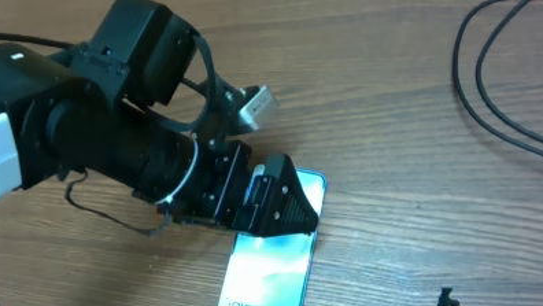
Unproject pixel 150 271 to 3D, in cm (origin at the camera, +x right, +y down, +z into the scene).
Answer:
(-13.0, 12.6, 46.0)

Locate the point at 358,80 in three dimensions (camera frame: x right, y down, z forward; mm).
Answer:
(92, -79, 505)

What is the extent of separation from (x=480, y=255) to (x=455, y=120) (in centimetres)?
13.4

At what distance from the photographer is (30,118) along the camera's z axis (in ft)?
0.71

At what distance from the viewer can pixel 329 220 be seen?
450 mm

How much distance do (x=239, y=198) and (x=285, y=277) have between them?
132 mm

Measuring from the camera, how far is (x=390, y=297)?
16.31 inches

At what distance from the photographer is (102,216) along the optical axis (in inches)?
19.47

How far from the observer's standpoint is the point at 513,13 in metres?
0.50

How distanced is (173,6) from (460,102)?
374mm

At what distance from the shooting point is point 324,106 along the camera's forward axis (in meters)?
0.50

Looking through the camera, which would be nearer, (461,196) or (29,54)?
(29,54)

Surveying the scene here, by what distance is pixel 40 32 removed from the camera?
632 millimetres

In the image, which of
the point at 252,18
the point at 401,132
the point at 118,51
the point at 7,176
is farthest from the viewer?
the point at 252,18

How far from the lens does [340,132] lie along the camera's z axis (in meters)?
0.48

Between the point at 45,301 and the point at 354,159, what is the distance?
0.37 metres

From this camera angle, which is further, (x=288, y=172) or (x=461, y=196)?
(x=461, y=196)

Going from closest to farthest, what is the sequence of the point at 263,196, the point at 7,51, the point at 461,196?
the point at 7,51 < the point at 263,196 < the point at 461,196

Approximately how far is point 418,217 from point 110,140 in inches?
11.75

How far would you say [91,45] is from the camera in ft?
0.94

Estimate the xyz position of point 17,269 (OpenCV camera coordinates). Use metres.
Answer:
(-0.302, 0.139, 0.488)

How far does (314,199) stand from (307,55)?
176 millimetres
